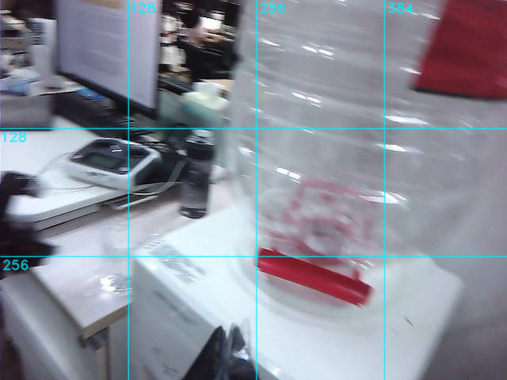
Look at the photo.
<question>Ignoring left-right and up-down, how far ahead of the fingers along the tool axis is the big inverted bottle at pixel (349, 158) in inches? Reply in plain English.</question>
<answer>6.6 in along the approach axis.</answer>
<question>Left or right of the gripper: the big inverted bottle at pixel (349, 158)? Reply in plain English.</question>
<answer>Right, judging by the image.</answer>
